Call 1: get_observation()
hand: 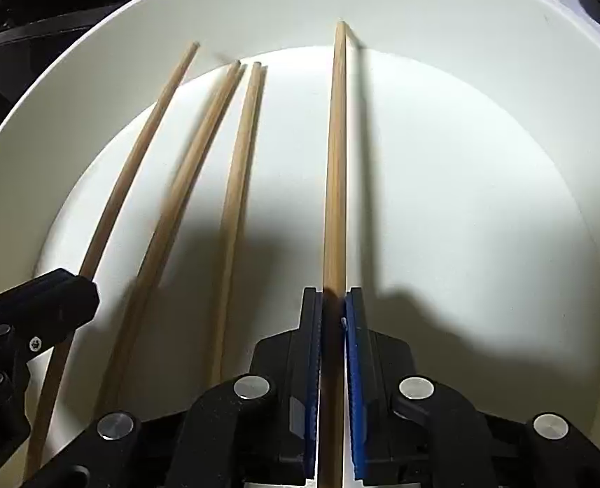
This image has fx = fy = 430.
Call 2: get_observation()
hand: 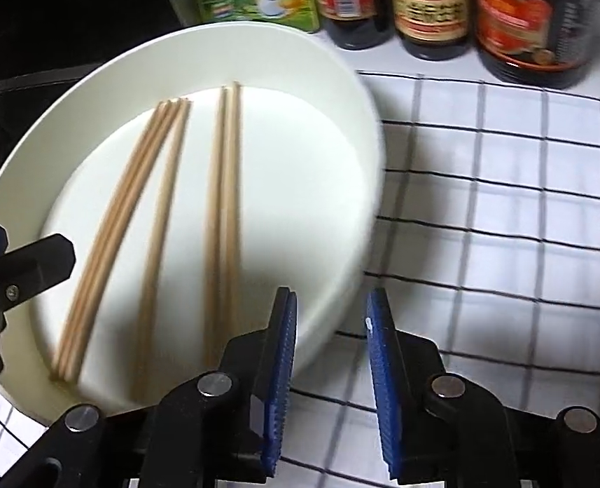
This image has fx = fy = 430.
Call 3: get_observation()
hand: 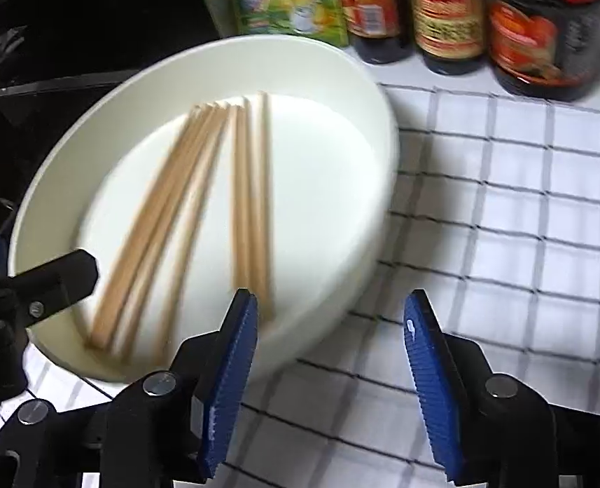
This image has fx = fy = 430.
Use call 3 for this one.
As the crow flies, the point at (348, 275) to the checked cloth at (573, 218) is 6.8 inches.
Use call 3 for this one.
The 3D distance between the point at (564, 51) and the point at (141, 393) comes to 13.5 inches.
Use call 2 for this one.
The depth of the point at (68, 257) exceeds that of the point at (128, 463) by 3.1 inches.
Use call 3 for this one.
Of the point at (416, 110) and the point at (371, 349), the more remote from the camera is the point at (416, 110).
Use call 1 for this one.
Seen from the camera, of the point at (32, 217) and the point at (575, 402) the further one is the point at (32, 217).
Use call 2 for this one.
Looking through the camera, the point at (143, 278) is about 10.2 inches away.
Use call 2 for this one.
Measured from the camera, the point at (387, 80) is 11.6 inches away.
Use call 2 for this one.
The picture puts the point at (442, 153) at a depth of 10.9 inches.
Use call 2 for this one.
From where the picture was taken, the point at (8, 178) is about 10.9 inches away.
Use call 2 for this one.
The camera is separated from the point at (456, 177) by 10.5 inches.
